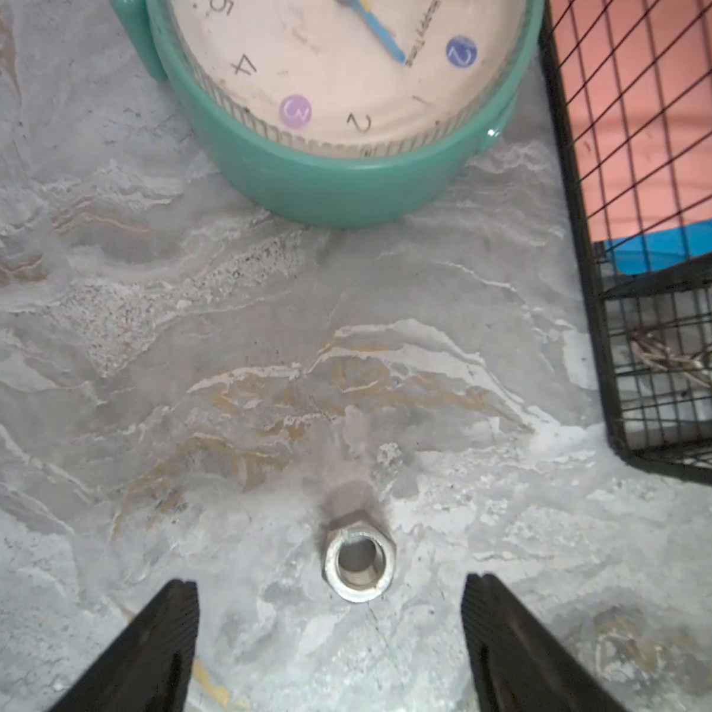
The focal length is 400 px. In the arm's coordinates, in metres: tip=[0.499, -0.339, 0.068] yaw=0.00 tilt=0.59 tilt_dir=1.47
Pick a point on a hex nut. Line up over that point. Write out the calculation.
Hex nut: at (358, 564)
Spot straight below the gripper: (321, 530)
Gap right in the image ≈ 0.012 m
Gap up in the image ≈ -0.011 m
Image right, in the arm's axes = (cos(yaw), sin(yaw)) = (cos(0.00), sin(0.00)) = (1.000, 0.000)
Image up, in the arm's axes = (-sin(yaw), cos(yaw)) = (0.000, 1.000)
Move = gap right × image right + gap up × image up = 0.012 × (1.000, 0.000) + (-0.011) × (0.000, 1.000) = (0.012, -0.011) m
Goal = tip + move = (0.499, -0.339) + (0.012, -0.011) = (0.511, -0.350) m
Length of the move = √(0.012² + (-0.011)²) = 0.016 m
Lined up already (within 0.02 m)? 0.016 < 0.02, so yes
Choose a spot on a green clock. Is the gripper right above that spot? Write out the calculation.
Green clock: at (327, 178)
Spot straight below the gripper: (321, 530)
Gap right in the image ≈ 0.000 m
Gap up in the image ≈ 0.105 m
Image right, in the arm's axes = (cos(yaw), sin(yaw)) = (cos(0.00), sin(0.00)) = (1.000, 0.000)
Image up, in the arm's axes = (-sin(yaw), cos(yaw)) = (0.000, 1.000)
Move = gap right × image right + gap up × image up = 0.000 × (1.000, 0.000) + 0.105 × (0.000, 1.000) = (0.000, 0.105) m
Goal = tip + move = (0.499, -0.339) + (0.000, 0.105) = (0.499, -0.234) m
Length of the move = √(0.000² + 0.105²) = 0.105 m
Lined up (within 0.02 m)? 0.105 ≥ 0.02, so no
